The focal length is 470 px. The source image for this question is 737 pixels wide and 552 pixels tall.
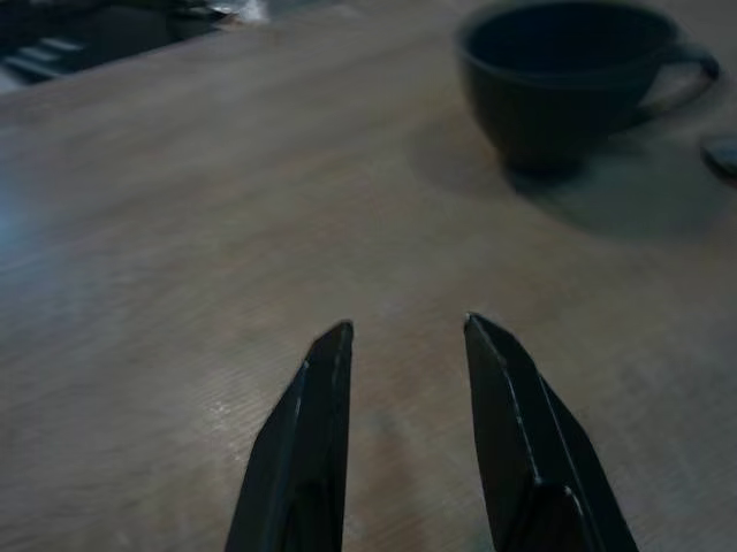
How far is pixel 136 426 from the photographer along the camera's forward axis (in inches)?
6.73

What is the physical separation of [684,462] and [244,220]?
214mm

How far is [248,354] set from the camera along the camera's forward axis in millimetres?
189

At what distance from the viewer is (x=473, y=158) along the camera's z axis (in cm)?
26.6

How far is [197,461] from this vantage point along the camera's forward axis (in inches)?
6.26

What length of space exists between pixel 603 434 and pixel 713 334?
0.063m

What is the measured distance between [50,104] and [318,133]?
0.248 metres

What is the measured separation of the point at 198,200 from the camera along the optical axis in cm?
26.7

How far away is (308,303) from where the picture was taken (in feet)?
0.672

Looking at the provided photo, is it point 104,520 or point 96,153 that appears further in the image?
point 96,153

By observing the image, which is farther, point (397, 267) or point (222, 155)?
point (222, 155)

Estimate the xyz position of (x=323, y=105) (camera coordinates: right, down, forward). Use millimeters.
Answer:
(-34, -116, 330)

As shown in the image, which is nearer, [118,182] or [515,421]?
[515,421]

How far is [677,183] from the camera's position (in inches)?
9.11

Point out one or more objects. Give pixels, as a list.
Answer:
- cup (564,79)

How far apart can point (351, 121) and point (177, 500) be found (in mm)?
241

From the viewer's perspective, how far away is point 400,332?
0.616 ft

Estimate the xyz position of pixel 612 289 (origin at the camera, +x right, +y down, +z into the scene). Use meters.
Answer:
(0.099, 0.009, 0.191)
